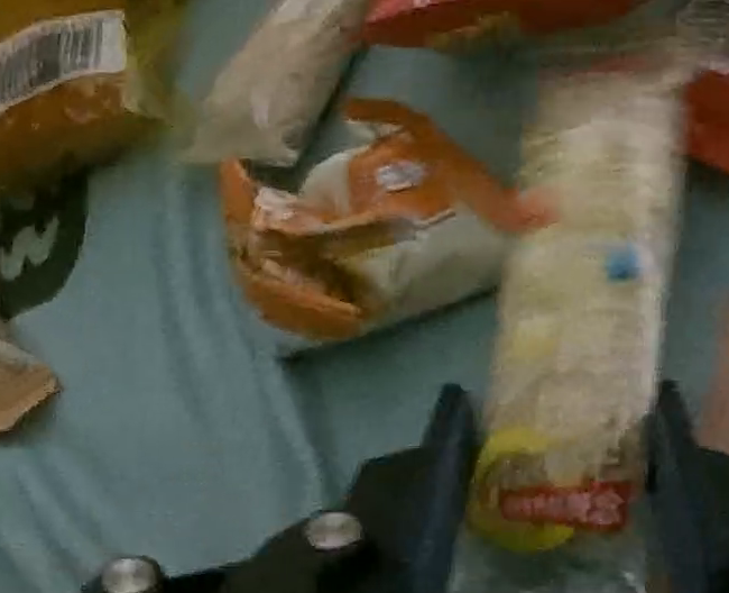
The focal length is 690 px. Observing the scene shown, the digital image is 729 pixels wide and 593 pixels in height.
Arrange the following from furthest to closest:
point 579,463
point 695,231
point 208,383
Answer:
point 208,383, point 695,231, point 579,463

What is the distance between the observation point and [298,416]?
14.7 cm

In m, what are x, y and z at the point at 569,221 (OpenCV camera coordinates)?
(0.036, -0.013, 0.118)

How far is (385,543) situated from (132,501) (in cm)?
9.1

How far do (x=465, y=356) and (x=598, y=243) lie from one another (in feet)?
0.12

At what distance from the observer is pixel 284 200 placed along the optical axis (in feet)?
0.44

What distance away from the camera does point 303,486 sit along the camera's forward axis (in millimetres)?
140

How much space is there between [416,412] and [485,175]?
0.161 ft

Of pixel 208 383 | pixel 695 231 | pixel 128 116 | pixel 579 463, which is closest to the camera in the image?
pixel 579 463

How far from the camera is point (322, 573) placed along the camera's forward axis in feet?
0.25

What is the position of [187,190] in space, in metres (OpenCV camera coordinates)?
(-0.049, -0.027, 0.183)

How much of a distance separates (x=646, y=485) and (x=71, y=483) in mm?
135

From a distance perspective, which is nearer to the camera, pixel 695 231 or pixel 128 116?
pixel 695 231

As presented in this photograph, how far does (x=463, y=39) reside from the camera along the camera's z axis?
13.2 cm

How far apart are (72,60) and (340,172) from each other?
0.308 ft

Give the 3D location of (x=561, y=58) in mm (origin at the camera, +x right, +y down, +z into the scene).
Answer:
(40, -50, 136)

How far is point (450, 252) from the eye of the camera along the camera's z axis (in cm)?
12.9

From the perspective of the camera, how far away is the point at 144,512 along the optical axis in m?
0.15

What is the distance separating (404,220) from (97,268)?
0.335 feet

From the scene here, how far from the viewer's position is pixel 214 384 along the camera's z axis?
6.17 inches

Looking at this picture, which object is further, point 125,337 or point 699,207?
point 125,337

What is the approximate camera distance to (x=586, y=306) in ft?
0.36

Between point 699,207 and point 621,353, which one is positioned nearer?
point 621,353
